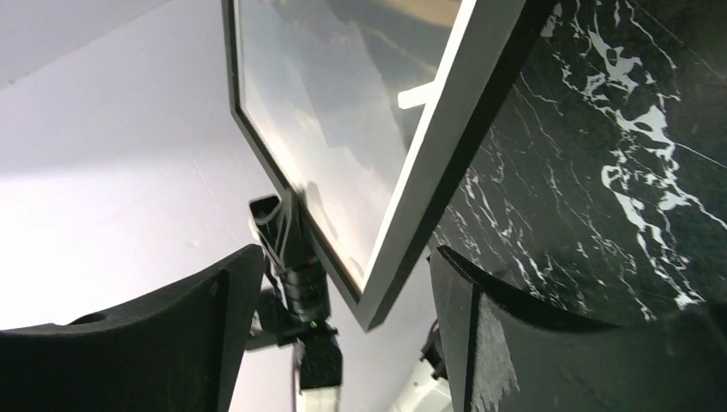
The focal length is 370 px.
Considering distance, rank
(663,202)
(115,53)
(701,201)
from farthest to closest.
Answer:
(115,53), (663,202), (701,201)

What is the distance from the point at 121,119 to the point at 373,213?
0.689 metres

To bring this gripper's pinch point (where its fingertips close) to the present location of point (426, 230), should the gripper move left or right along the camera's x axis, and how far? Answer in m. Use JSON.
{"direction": "right", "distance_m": 0.045}

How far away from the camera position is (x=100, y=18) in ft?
2.225

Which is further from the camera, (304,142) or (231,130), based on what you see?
(231,130)

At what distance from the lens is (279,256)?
40.3cm

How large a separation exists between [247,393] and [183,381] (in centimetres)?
82.4

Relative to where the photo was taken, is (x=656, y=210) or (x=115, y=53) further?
(x=115, y=53)

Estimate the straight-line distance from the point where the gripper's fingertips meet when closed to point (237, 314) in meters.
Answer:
0.047

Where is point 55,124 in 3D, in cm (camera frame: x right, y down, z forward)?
(-58.9, -16.2, 70.0)

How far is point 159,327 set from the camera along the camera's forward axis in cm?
7.4

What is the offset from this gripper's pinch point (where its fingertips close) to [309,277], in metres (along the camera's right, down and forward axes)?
(-0.054, 0.059, 0.273)

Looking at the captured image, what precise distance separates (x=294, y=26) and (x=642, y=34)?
0.723 ft

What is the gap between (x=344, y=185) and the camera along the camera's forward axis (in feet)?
0.967

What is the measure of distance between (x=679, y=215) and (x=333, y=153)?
0.229 meters

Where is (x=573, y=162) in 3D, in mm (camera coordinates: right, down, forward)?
(154, -35, 272)

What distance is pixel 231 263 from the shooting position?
118 millimetres

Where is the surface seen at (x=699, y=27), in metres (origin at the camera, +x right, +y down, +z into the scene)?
(0.144, -0.078, 0.158)

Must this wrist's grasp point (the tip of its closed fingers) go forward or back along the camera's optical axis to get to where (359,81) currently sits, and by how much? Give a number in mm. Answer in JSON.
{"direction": "forward", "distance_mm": 82}

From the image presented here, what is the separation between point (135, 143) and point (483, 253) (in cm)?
68.3

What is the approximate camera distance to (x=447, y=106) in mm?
165

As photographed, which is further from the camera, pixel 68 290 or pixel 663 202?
pixel 68 290

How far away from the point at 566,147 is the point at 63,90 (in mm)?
858

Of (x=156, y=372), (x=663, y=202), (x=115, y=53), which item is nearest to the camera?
(x=156, y=372)

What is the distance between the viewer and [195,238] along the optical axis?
2.505 feet

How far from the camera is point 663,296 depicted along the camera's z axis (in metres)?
0.267

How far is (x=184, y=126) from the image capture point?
74.5 centimetres
